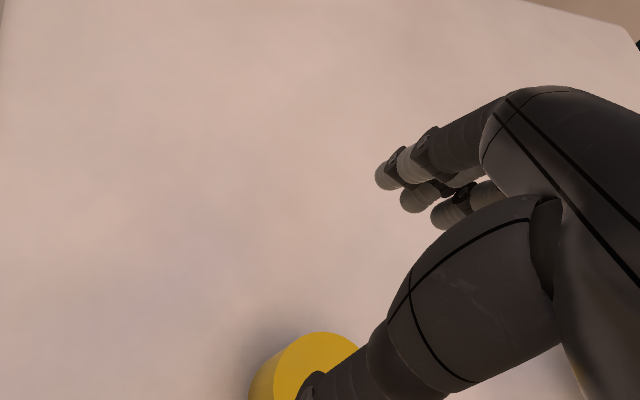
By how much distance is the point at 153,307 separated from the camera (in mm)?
326

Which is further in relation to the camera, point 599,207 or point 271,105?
point 271,105

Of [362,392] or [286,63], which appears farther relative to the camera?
[286,63]

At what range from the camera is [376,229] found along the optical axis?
1.414ft

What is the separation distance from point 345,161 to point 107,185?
8.38 inches

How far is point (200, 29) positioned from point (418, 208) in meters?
0.369

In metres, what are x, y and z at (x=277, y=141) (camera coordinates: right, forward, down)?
(-0.040, 0.437, -0.054)

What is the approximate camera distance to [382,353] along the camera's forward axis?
0.301ft

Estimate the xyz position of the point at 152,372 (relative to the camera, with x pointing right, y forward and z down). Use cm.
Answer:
(-10.9, 30.6, 11.2)

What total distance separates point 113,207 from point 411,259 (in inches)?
10.04

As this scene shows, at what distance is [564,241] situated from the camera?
0.066m

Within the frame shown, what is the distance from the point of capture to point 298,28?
0.525 m

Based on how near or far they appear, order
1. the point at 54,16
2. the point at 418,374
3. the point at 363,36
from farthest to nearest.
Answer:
the point at 363,36
the point at 54,16
the point at 418,374

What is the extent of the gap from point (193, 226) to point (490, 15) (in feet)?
1.880

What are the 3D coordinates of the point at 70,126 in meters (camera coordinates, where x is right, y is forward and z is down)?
(-0.195, 0.367, -0.057)

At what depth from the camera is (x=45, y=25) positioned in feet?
1.321

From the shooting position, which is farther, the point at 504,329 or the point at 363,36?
the point at 363,36

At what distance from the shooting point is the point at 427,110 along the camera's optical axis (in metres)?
0.541

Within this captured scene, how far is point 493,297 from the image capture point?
0.073m

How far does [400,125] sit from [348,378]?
43.5 centimetres

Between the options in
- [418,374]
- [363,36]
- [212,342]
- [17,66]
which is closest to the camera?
[418,374]

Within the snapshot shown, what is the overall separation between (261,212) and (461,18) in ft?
1.503

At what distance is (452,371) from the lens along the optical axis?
8.2 cm
